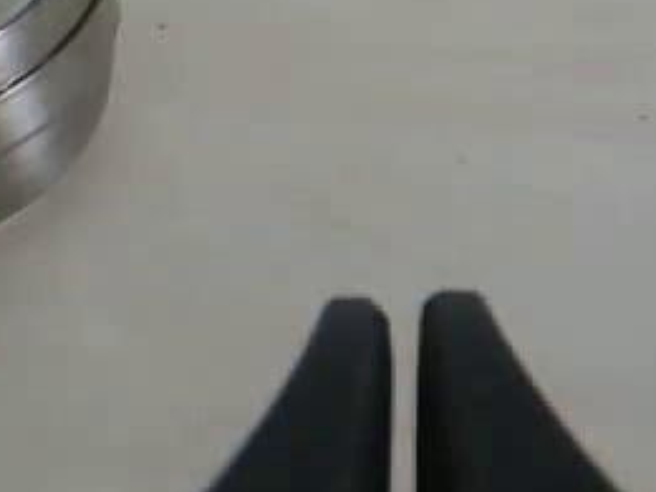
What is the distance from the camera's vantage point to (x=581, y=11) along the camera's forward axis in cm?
43.9

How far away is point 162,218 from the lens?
389 mm

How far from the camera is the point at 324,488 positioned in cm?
8.5

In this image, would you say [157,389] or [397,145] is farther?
[397,145]

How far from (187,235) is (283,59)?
0.089 m

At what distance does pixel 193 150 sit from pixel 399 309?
305mm

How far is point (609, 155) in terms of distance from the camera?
383 millimetres

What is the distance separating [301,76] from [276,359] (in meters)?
0.125

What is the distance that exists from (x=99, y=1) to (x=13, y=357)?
10.5cm

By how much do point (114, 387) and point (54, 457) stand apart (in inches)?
0.93

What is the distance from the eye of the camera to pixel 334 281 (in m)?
0.361

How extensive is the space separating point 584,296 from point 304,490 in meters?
0.270

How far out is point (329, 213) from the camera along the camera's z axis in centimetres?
38.1

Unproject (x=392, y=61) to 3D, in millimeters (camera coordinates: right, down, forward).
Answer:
(22, -64, 431)

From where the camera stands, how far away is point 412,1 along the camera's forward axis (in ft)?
1.494

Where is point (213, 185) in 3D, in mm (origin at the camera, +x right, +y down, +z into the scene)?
(-36, -19, 397)

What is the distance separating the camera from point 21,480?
328 mm

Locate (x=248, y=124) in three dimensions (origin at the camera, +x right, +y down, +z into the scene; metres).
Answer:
(-0.027, -0.040, 0.417)

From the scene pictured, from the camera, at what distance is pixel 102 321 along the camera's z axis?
363 millimetres
